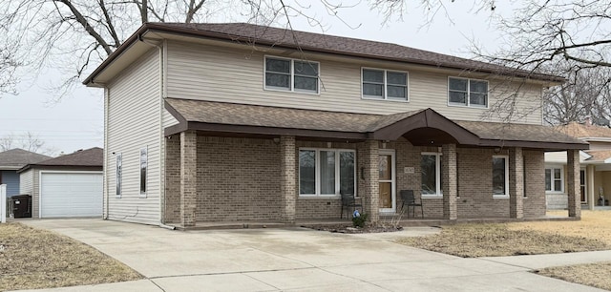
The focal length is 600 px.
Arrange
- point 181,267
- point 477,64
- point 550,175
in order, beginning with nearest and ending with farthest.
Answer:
point 181,267 < point 477,64 < point 550,175

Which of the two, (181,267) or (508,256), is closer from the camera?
(181,267)

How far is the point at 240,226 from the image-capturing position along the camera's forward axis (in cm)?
1580

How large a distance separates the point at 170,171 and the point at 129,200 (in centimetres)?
374

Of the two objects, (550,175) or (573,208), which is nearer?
(573,208)

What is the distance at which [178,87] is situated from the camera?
54.6 feet

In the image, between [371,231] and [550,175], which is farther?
[550,175]

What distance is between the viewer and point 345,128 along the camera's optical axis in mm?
17234

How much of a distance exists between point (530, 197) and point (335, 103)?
8.94 m

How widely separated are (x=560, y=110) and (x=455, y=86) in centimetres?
1511

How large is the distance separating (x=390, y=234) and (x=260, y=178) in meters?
4.69

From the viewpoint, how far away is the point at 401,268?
1001 cm

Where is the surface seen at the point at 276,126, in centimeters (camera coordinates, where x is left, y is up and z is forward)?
(76, 51, 1585)

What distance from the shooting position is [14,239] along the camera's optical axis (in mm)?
13102

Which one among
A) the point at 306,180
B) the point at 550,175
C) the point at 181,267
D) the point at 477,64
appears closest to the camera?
the point at 181,267

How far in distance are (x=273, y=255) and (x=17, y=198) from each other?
65.0 ft

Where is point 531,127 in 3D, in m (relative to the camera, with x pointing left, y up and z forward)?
(-8.42, 0.69, 22.53)

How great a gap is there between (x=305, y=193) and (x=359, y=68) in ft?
14.6

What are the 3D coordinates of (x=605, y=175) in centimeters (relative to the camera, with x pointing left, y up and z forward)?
(-1621, -157, 3262)

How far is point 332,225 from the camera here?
16.8m

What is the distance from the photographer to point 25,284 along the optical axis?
790cm

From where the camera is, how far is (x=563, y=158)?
98.5 ft

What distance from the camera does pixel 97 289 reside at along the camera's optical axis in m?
7.68
